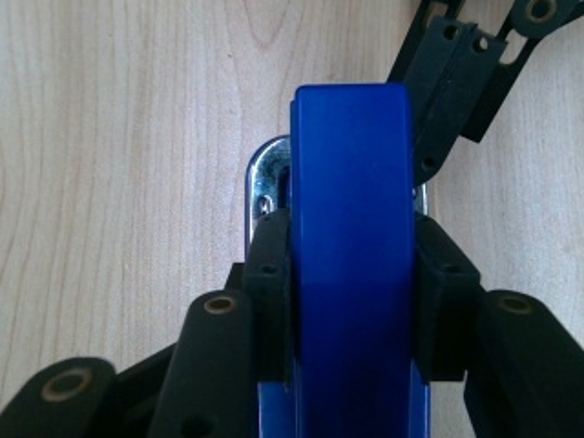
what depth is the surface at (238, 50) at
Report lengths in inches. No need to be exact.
around 5 in
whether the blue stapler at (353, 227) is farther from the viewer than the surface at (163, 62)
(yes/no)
no
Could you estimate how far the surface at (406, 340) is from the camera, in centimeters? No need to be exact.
around 7 cm
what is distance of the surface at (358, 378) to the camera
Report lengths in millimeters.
around 68 mm
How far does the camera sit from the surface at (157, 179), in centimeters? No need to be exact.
around 13 cm
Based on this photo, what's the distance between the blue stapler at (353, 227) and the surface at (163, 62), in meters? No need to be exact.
around 0.11 m
